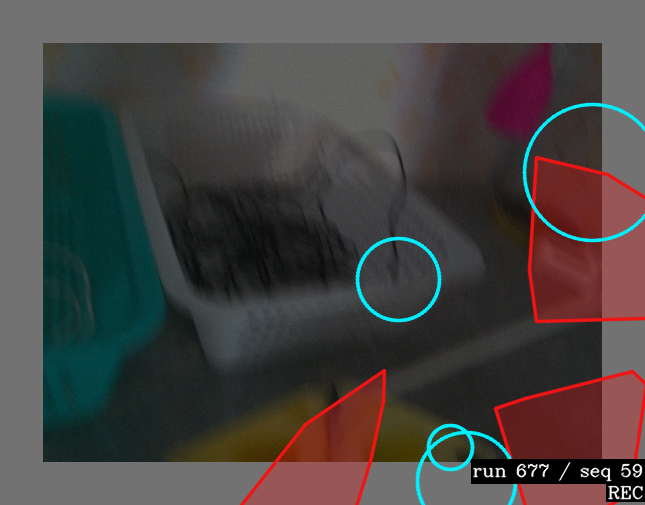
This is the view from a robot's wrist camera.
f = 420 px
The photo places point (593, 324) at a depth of 0.505 m.
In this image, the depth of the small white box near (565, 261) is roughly 0.576 m.
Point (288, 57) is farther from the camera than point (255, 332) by 0.251 m.
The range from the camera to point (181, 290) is 0.246 m.
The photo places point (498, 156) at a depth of 0.849 m.
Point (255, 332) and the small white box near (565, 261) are 0.484 m apart.
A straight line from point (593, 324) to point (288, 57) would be 0.515 m long.
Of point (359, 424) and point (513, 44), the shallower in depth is point (359, 424).
